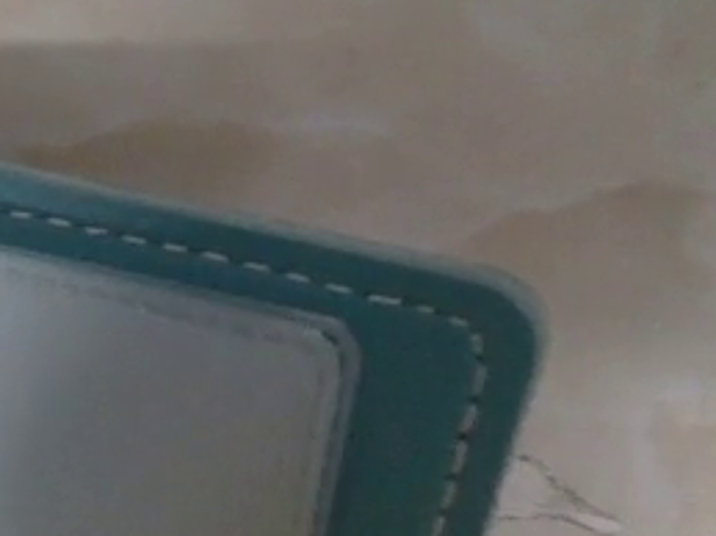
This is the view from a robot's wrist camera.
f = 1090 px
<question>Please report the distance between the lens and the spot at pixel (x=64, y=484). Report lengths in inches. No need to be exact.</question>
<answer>approx. 3 in</answer>
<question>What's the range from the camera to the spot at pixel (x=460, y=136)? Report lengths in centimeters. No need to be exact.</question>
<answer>approx. 10 cm</answer>
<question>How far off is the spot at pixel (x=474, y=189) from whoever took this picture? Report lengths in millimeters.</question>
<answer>approx. 97 mm</answer>
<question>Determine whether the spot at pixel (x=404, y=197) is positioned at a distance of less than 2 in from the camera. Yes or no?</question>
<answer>no</answer>
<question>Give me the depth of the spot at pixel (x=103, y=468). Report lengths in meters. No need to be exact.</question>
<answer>approx. 0.09 m</answer>
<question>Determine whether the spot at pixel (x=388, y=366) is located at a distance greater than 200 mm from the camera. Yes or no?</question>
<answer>no</answer>
